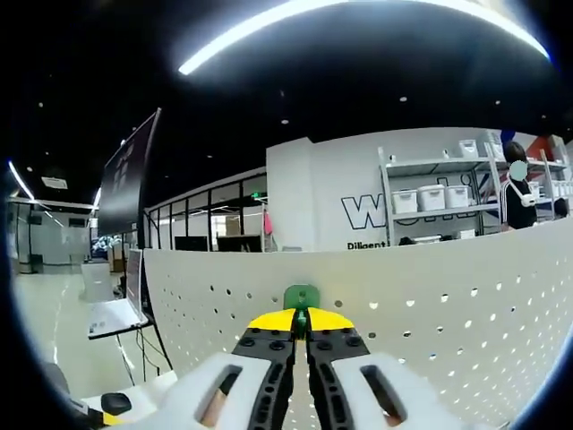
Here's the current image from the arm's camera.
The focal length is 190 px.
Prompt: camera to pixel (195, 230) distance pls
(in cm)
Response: 430.6 centimetres.

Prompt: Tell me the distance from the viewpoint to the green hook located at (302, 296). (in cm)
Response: 12.2 centimetres.

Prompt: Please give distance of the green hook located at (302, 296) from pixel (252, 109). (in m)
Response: 2.570 metres.

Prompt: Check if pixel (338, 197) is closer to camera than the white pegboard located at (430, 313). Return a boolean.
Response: False

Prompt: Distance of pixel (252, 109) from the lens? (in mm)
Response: 2127 millimetres.

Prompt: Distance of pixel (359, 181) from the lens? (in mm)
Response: 2525 millimetres.

